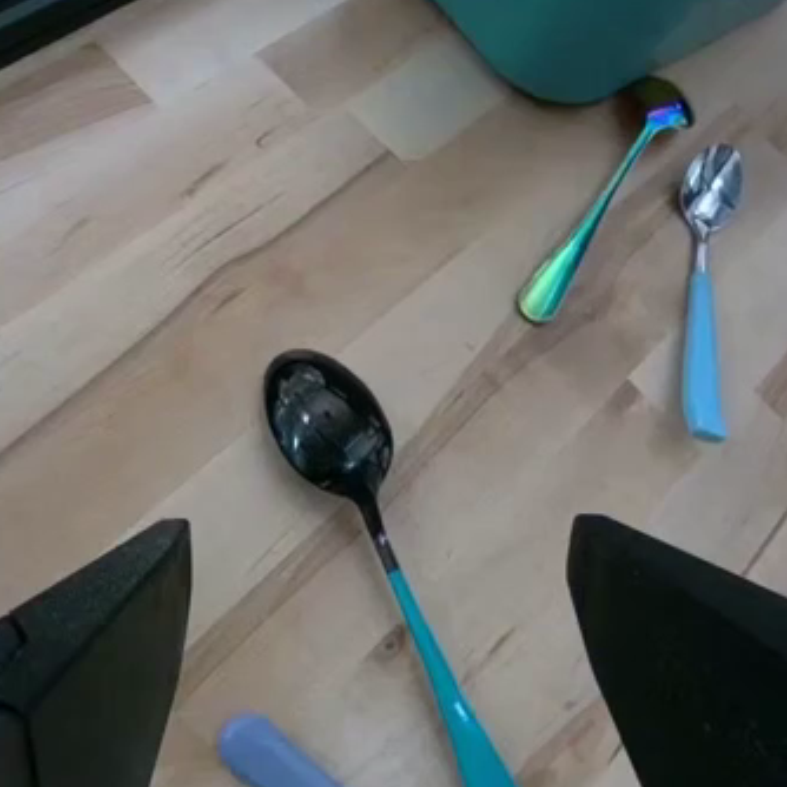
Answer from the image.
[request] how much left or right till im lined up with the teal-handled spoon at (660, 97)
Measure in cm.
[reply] 16.0 cm right
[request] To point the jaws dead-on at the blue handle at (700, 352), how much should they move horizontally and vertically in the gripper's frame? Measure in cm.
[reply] 15.4 cm right, 3.0 cm down
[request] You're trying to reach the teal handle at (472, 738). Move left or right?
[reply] right
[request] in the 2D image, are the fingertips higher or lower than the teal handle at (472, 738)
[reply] higher
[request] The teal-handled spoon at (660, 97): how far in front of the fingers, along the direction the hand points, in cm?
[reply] 30.9 cm
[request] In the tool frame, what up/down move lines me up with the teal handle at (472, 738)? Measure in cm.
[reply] 13.3 cm down
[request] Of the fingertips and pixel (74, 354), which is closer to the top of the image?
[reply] pixel (74, 354)
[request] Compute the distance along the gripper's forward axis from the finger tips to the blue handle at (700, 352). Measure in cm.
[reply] 21.8 cm
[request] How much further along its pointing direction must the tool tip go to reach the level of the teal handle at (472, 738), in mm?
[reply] 106 mm
